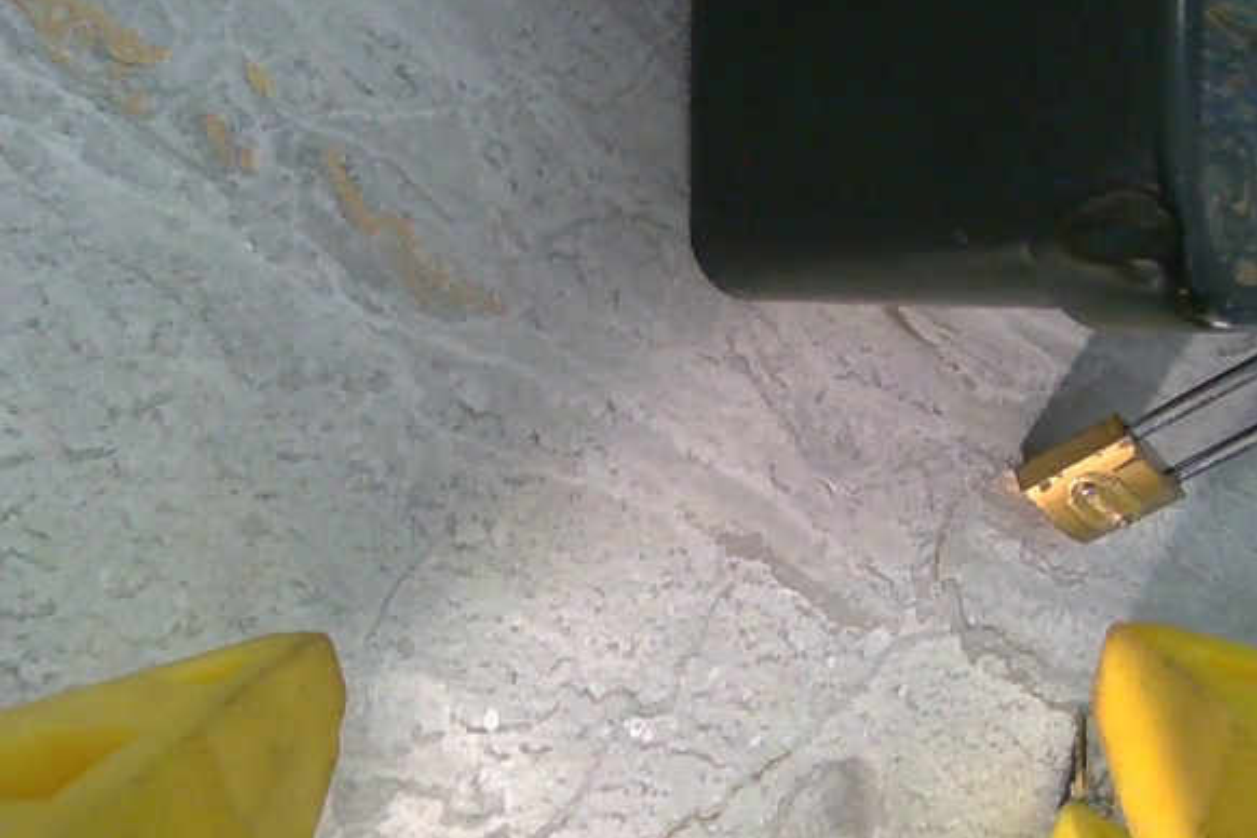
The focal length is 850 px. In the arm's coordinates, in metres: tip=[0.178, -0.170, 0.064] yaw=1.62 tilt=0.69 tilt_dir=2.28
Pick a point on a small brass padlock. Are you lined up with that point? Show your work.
Small brass padlock: at (1102, 480)
Going straight down, the gripper lands at: (536, 562)
Error right in the picture: about 0.120 m
Error up in the picture: about 0.004 m
Picture right, in the arm's axes = (cos(yaw), sin(yaw)) = (cos(1.62), sin(1.62)) = (-0.049, 0.999)
Picture up, in the arm's axes = (-sin(yaw), cos(yaw)) = (-0.999, -0.049)
Move = error right * picture right + error up * picture up = 0.120 * (-0.049, 0.999) + 0.004 * (-0.999, -0.049) = (-0.010, 0.120) m
New position = tip + move = (0.178, -0.170) + (-0.010, 0.120) = (0.168, -0.050) m
Length of the move = sqrt((-0.010)^2 + 0.120^2) = 0.120 m
Lined up (within 0.02 m)? 0.120 >= 0.02, so no
